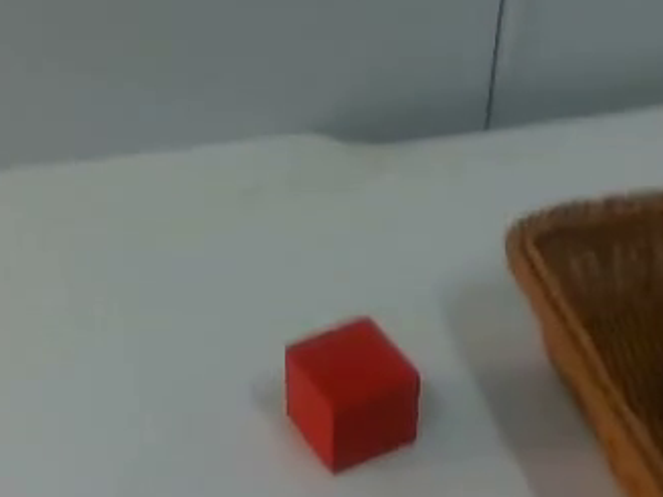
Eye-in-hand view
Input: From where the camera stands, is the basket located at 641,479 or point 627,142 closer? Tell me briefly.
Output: The basket located at 641,479 is closer.
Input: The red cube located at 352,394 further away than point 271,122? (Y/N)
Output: N
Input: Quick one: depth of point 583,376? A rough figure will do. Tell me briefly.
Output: Close to 558 mm.
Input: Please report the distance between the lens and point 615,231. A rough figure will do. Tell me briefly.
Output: Its depth is about 651 mm.
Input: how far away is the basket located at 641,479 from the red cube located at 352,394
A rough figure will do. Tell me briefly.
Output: Roughly 129 mm.
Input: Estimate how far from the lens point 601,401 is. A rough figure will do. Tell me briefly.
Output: The camera is 543 mm from point 601,401.
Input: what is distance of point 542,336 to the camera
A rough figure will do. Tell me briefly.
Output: 671 mm from the camera.
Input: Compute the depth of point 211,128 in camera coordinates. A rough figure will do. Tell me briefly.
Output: Depth: 820 mm.
